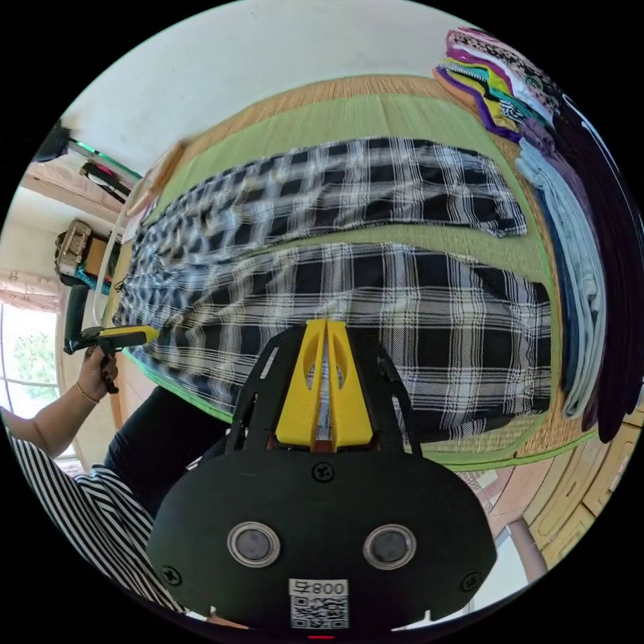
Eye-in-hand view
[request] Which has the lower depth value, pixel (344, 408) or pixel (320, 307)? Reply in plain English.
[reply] I'd say pixel (344, 408).
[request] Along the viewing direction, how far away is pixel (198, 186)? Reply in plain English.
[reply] It's about 12.4 inches away.
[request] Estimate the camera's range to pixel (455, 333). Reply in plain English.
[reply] 5.8 inches or so.
